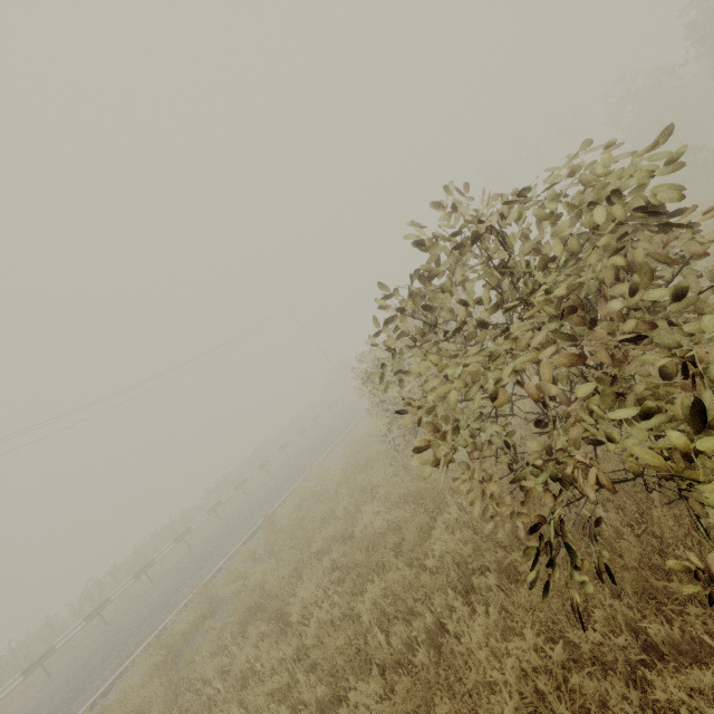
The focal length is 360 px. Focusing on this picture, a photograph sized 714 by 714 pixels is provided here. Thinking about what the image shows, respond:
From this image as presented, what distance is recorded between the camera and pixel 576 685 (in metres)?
2.67

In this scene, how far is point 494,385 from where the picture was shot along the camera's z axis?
208 centimetres

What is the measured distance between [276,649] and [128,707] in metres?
3.69

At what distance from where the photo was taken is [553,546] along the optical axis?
7.28ft

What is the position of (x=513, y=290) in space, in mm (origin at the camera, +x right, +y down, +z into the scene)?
(1437, -609, 3273)

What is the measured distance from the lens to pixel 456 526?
202 inches

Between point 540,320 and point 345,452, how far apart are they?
11.6 metres

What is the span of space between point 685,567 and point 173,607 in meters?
12.7

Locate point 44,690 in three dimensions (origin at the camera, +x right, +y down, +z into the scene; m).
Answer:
(-10.12, 10.77, 11.55)

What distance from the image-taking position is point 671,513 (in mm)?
2945

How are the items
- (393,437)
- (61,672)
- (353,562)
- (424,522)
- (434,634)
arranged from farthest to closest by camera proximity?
(61,672)
(393,437)
(353,562)
(424,522)
(434,634)

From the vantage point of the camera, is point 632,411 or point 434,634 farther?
point 434,634

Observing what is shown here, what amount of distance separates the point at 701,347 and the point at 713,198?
14972mm

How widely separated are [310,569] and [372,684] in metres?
4.09

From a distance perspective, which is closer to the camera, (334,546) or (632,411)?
(632,411)

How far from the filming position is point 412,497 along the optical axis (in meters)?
6.88

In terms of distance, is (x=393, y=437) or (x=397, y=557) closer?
(x=397, y=557)

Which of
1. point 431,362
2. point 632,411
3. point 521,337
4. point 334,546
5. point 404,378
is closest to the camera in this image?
point 632,411

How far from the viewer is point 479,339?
136 inches

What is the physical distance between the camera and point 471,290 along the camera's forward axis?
3.49 m

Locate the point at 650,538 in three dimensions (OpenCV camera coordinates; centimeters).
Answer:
(252, 156, 307)
